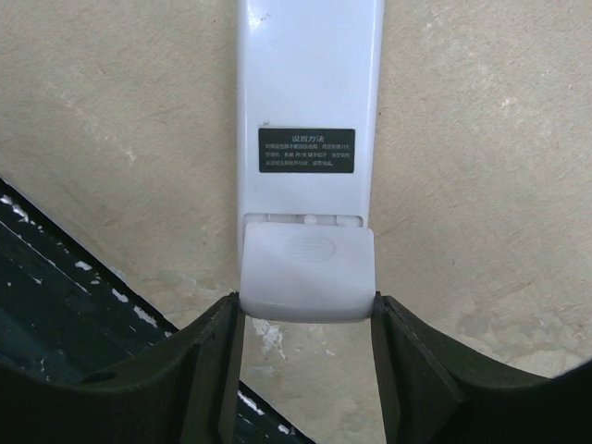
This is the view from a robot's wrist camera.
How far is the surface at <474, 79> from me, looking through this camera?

about 16.7 cm

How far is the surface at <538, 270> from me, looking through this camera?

about 18.9 cm

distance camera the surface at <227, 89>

about 16.6 cm

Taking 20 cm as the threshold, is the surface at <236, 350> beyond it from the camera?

no

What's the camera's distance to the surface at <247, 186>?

about 15.9 cm

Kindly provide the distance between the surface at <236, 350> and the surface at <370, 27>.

about 12.0 cm

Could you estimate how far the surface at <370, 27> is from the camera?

about 14.5 cm

